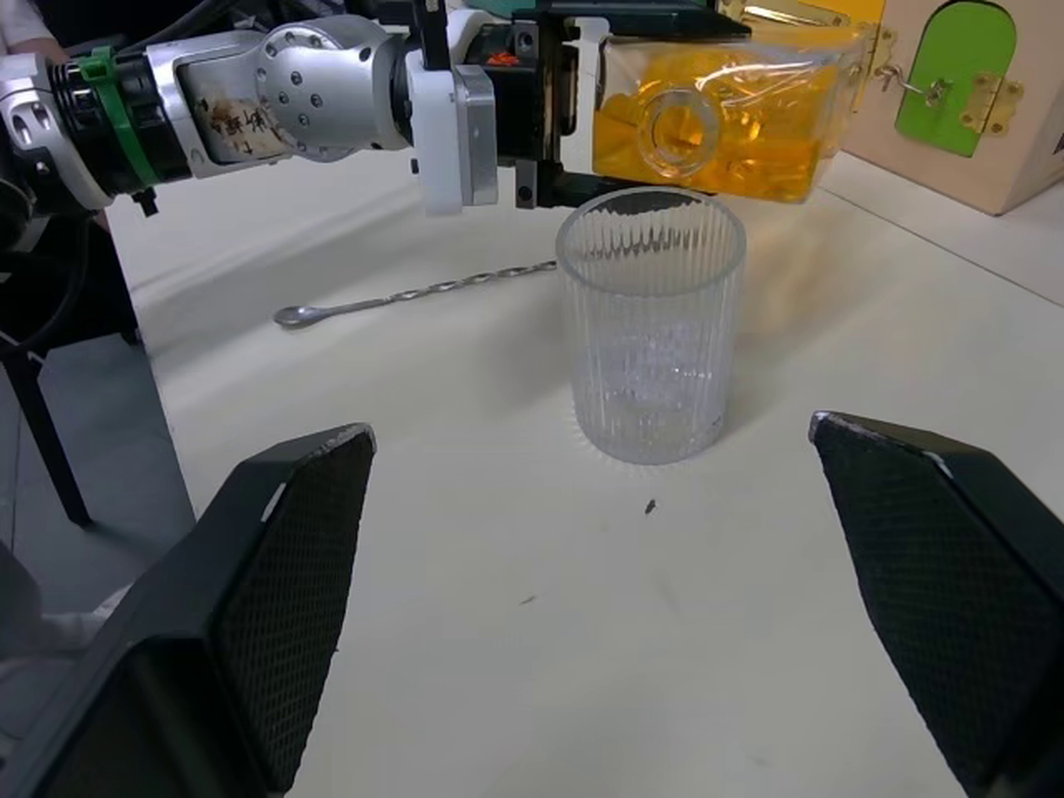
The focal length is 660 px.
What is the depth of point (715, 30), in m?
0.239
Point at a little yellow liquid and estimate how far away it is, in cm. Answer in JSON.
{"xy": [743, 132], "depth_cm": 24.0}
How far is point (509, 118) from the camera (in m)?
0.256
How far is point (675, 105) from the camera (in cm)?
24.3
